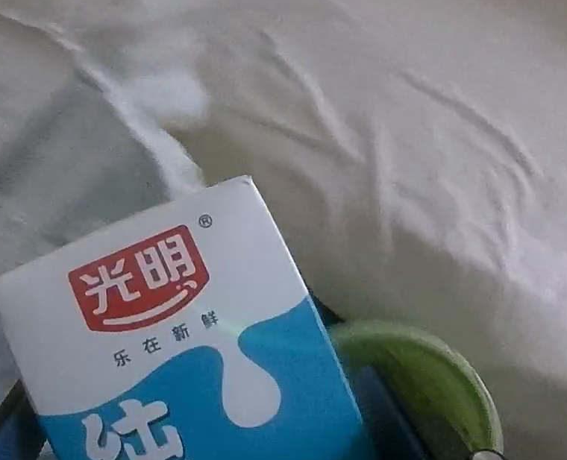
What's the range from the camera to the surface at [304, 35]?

62.4 cm.

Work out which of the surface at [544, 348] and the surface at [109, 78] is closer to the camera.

The surface at [109, 78].

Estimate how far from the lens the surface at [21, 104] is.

20.1 cm.

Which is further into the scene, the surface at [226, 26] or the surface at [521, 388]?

The surface at [226, 26].

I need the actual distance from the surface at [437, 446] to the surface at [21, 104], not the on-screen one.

23.0 cm.

